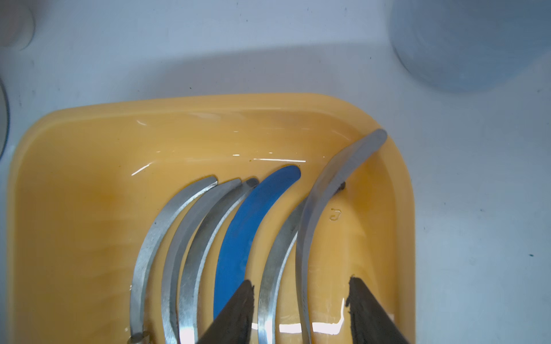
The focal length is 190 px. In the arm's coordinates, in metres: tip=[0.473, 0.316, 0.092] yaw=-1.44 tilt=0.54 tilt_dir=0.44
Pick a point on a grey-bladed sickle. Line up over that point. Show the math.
Grey-bladed sickle: at (213, 221)
Where the gripper would land: (298, 253)
Gap right in the picture ≈ -0.072 m
Gap up in the picture ≈ 0.018 m
Picture right, in the arm's axes = (cos(yaw), sin(yaw)) = (cos(-1.44), sin(-1.44)) = (0.130, -0.991)
Picture up, in the arm's axes = (-sin(yaw), cos(yaw)) = (0.991, 0.130)
Move = gap right * picture right + gap up * picture up = -0.072 * (0.130, -0.991) + 0.018 * (0.991, 0.130) = (0.008, 0.074) m
Goal = tip + move = (0.473, 0.316) + (0.008, 0.074) = (0.481, 0.390) m
Length of the move = sqrt(0.008^2 + 0.074^2) = 0.074 m
Lined up before the move (within 0.02 m)? 0.074 >= 0.02, so no
